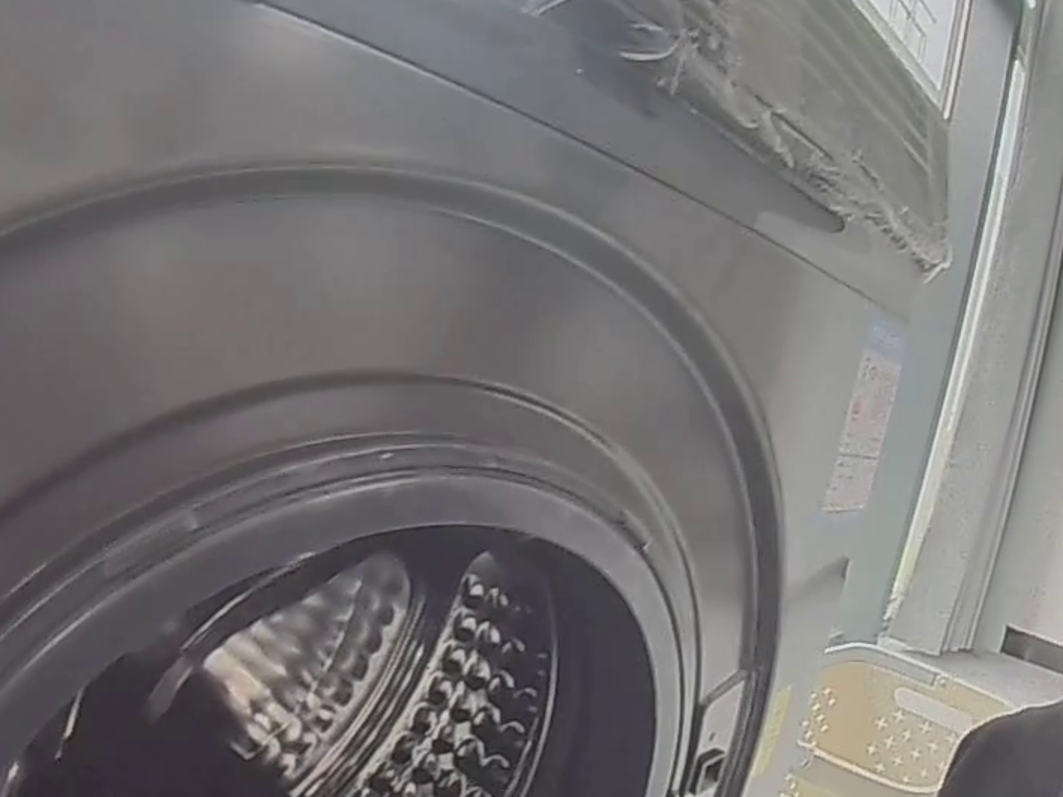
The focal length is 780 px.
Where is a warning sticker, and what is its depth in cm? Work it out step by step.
Pixel: (879, 377)
Edge pixels: (842, 516), (894, 320)
Apparent size = √((894 - 842)² + (516 - 320)²) = 203 px
Real size ≈ 10.8 cm
Depth = focal length × real size / apparent size = 780 × 10.8 / 203 = 41.5 cm
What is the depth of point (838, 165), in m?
0.299
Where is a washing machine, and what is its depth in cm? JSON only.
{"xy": [68, 264], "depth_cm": 12.4}
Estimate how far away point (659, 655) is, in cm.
31.6
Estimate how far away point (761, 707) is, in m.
0.402
